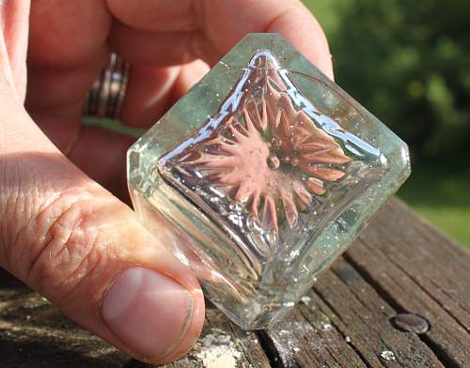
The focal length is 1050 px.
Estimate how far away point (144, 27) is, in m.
0.243
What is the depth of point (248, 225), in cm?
16.3
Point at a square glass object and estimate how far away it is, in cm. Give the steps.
Pixel: (263, 177)
Edges: (201, 282), (322, 76)
Size in the image = √((322 − 201)² + (282 − 76)²) = 239 px
Physical size ≈ 3.9 cm
Distance from the camera = focal length × physical size / size in the image = 1050 × 3.9 / 239 = 17.1 cm
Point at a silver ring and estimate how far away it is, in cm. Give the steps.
Pixel: (108, 89)
Edges: (97, 116), (121, 59)
Size in the image = √((121 − 97)² + (116 − 59)²) = 62 px
Physical size ≈ 1.6 cm
Distance from the camera = focal length × physical size / size in the image = 1050 × 1.6 / 62 = 27.1 cm
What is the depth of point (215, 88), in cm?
17.7
